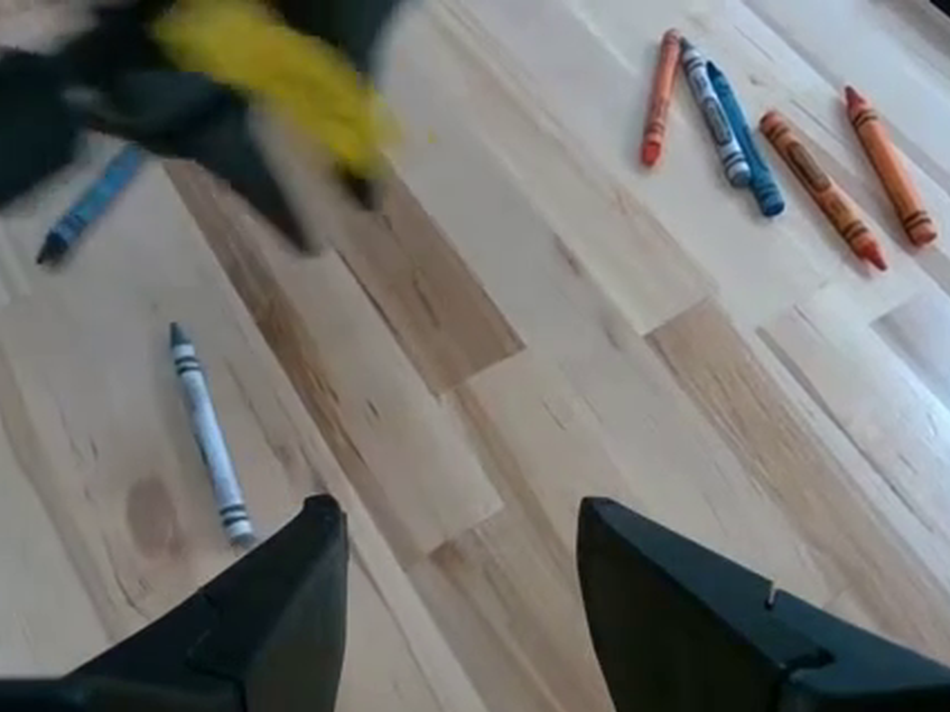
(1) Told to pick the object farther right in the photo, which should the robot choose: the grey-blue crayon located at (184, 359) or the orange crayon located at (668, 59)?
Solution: the orange crayon
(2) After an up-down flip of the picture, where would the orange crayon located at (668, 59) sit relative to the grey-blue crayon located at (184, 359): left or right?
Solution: right
